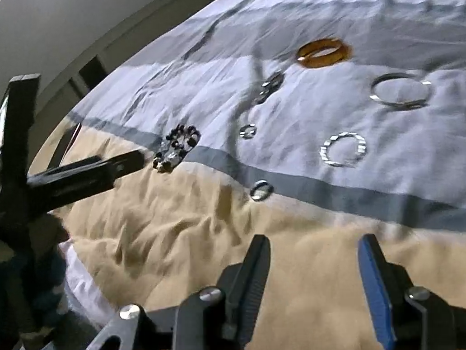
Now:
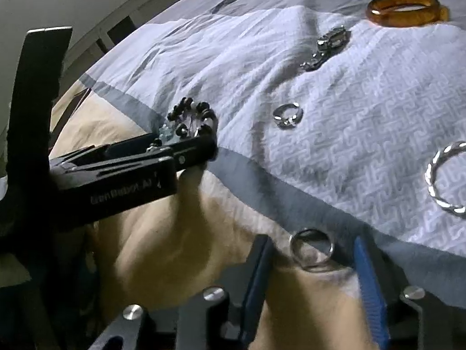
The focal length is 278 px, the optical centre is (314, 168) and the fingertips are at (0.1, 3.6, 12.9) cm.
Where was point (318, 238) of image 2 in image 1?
[263, 185]
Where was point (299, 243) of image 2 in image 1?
[256, 190]
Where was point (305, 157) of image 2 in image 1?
[259, 151]
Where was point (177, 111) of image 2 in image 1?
[173, 133]
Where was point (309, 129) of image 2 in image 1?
[260, 137]
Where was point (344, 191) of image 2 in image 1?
[279, 164]
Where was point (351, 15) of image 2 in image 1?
[285, 60]
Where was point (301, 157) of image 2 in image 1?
[256, 151]
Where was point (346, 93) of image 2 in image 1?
[280, 115]
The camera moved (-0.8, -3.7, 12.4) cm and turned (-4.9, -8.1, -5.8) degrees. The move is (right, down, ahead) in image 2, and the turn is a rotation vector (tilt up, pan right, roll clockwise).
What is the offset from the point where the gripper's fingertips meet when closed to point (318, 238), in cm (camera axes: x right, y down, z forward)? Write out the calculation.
Match in image 1: (263, 185)
Lens distortion: small
Corrected for the turn = (263, 185) rotated by (4.9, 8.1, 5.8) degrees = (303, 158)
Shift in y = 158 − 238 = -80 px
Pixels from centre = 158 − 168 = -10 px
Depth = (focal length × move down − pixels from centre × move ahead) ÷ shift = (278 × (-3.7) − (-10) × 12.4) ÷ (-80) = (-1028.6 − (-124)) ÷ (-80) = -904.6 ÷ (-80) = 11.3 cm
Right of the camera = (x − centre x) × depth ÷ focal length = (318 − 314) × 11.3 ÷ 278 = 0.2 cm
Down from the camera = (y − centre y) × depth ÷ focal length = (238 − 168) × 11.3 ÷ 278 = 2.8 cm
From the fingertips = (right, down, depth) − fingertips = (0.2, 2.8, 11.3) − (0.1, 3.6, 12.9) = (0.1, -0.8, -1.6) cm
Between the fingers? maybe
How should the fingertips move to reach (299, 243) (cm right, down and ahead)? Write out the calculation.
Match in image 1: (256, 190)
Lens distortion: small
Corrected for the turn = (256, 190) rotated by (4.9, 8.1, 5.8) degrees = (295, 162)
Shift in y = 162 − 243 = -81 px
Pixels from centre = 162 − 168 = -6 px
Depth = (focal length × move down − pixels from centre × move ahead) ÷ shift = (278 × (-3.7) − (-6) × 12.4) ÷ (-81) = (-1028.6 − (-74.4)) ÷ (-81) = -954.2 ÷ (-81) = 11.8 cm
Right of the camera = (x − centre x) × depth ÷ focal length = (299 − 314) × 11.8 ÷ 278 = -0.6 cm
Down from the camera = (y − centre y) × depth ÷ focal length = (243 − 168) × 11.8 ÷ 278 = 3.2 cm
From the fingertips = (right, down, depth) − fingertips = (-0.6, 3.2, 11.8) − (0.1, 3.6, 12.9) = (-0.7, -0.4, -1.1) cm
Between the fingers? yes
